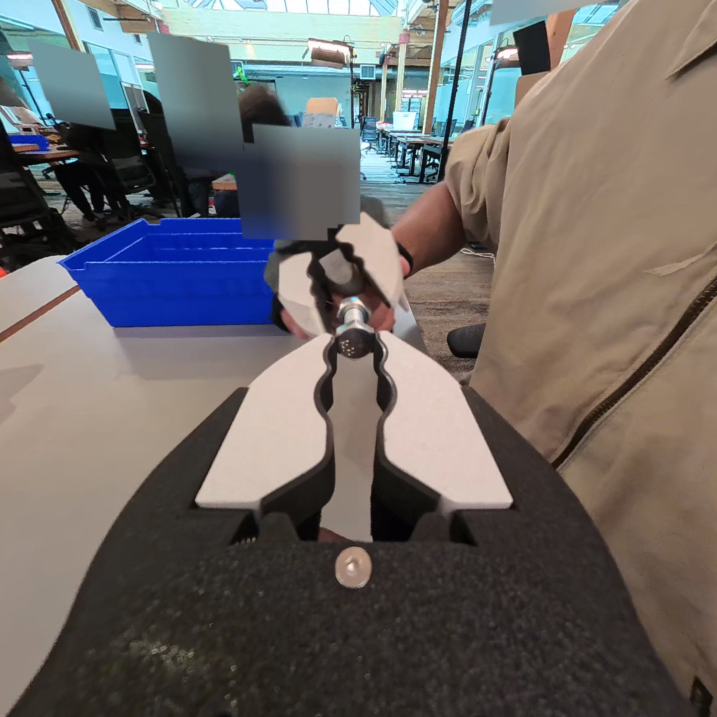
Is the point at (685, 495) nearer to the camera than the point at (185, 487), or the other way round?
a: the point at (685, 495)
b: the point at (185, 487)
b
how much further is the point at (573, 80) than the point at (273, 480) from the cam
a: 1.1 inches
b: 8.0 inches
c: 4.1 inches
d: 2.1 inches
b
How far does the point at (67, 12) lie from the point of view of this shot?
a: 46.5 inches
b: 115.5 inches
c: 73.3 inches
d: 182.0 inches
d
How far is the point at (173, 466) from where the picture was taken?
a: 2.7 inches
b: 4.0 inches
a
Taking depth into account, what's the distance between the point at (67, 12) and the point at (273, 480)?
a: 327.6 inches
b: 50.4 inches
c: 175.5 inches
d: 94.0 inches
a
I'm checking: the point at (270, 473) further than 7 inches from the camera?
a: No
b: Yes
a
